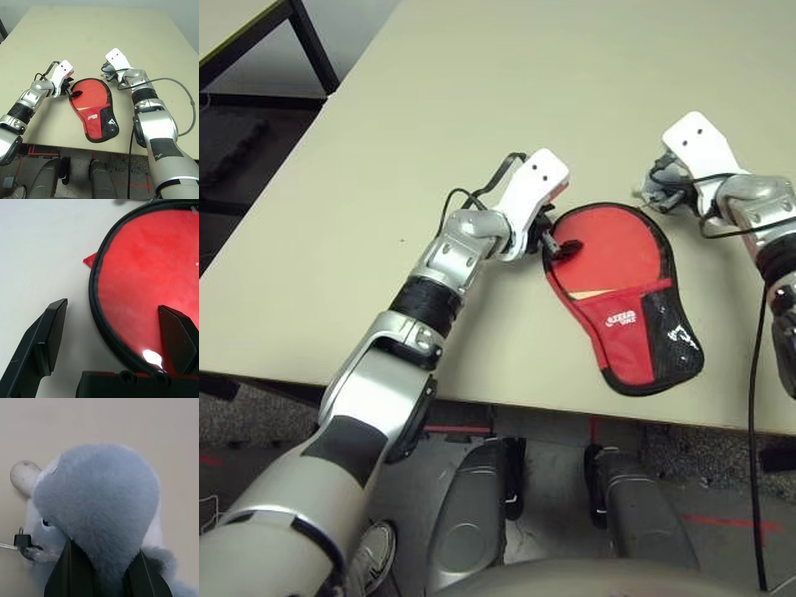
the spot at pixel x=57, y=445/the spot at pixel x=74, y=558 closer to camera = spot at pixel x=74, y=558
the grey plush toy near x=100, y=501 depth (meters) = 0.11
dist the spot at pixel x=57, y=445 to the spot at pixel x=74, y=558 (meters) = 0.15
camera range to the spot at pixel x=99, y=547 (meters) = 0.11
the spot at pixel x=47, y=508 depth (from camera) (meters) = 0.12
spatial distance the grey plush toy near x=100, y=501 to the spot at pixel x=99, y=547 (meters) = 0.02
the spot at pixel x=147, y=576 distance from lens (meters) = 0.10
